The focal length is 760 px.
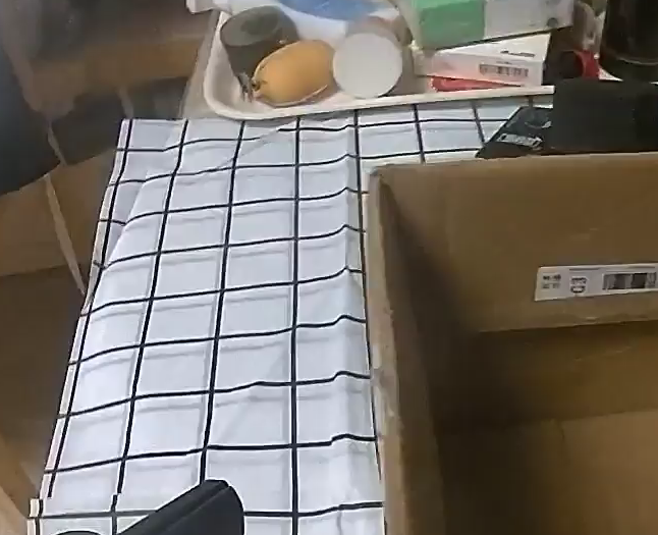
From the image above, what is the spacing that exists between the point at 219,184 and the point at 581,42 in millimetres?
335

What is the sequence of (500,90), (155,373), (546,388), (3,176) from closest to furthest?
(546,388), (155,373), (500,90), (3,176)

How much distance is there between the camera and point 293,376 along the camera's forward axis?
414 millimetres

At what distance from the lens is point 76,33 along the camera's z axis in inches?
37.47

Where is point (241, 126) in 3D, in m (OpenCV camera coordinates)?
(-0.071, -0.111, 0.592)

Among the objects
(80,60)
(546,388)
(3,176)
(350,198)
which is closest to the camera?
(546,388)

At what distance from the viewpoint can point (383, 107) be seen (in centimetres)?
59.0

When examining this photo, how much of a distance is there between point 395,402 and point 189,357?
0.858ft

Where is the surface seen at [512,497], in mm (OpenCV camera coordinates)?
(85, 109, 338)

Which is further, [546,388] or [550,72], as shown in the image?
[550,72]

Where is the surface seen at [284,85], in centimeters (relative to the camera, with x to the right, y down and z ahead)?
(-3.8, -14.3, 58.5)

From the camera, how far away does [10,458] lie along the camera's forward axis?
0.667 meters

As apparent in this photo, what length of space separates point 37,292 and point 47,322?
0.238ft

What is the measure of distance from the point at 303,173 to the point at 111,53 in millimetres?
494

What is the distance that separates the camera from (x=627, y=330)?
31.5 cm

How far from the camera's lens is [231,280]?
0.477 m

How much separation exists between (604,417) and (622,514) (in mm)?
55

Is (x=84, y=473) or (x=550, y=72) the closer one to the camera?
(x=84, y=473)

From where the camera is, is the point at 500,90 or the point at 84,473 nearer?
the point at 84,473

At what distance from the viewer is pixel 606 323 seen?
0.305 metres

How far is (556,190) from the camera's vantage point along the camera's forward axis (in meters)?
0.268

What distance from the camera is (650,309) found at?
30.0cm

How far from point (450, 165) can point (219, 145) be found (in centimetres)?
34.2
